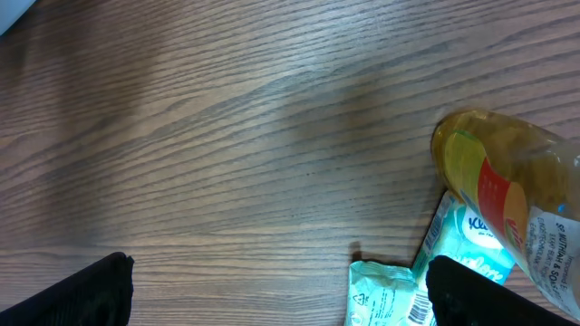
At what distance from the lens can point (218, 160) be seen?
24.3cm

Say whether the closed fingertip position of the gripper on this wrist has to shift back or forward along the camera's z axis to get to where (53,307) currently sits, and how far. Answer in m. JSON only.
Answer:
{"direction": "back", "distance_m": 0.031}

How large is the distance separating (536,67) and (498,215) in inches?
4.83

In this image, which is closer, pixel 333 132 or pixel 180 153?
pixel 333 132

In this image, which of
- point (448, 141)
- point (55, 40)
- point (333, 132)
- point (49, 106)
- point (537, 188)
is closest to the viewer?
point (537, 188)

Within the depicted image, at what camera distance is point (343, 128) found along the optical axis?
215mm

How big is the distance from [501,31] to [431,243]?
0.476ft

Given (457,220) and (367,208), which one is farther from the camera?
(367,208)

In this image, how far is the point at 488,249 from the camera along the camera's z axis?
19.2cm

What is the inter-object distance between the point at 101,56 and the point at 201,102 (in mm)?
92

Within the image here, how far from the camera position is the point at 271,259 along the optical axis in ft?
0.864

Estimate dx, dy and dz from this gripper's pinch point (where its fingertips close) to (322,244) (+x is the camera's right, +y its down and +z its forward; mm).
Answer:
(30, 35, 154)

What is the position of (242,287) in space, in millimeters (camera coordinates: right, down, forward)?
(-43, 120, 280)

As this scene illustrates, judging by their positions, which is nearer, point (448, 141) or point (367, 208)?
point (448, 141)

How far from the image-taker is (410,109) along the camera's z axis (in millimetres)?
202

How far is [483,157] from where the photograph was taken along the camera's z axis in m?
0.134

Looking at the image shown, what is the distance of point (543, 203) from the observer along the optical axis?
93 millimetres

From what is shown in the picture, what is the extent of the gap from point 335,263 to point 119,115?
0.223 m

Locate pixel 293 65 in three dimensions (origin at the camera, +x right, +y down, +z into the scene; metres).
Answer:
(0.004, -0.068, 0.208)

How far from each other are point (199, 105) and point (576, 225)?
8.70 inches

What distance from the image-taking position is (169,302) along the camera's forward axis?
30.6 cm

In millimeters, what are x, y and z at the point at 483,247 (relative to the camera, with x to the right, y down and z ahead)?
(129, 57, 192)

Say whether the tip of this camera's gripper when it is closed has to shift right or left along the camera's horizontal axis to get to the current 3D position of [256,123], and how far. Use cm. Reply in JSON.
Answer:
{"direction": "left", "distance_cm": 2.4}

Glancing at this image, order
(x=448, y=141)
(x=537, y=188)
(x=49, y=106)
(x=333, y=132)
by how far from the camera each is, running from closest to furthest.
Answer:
(x=537, y=188)
(x=448, y=141)
(x=333, y=132)
(x=49, y=106)

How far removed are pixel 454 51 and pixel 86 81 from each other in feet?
0.922

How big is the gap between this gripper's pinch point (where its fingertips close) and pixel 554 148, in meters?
0.103

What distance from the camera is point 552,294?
0.093 metres
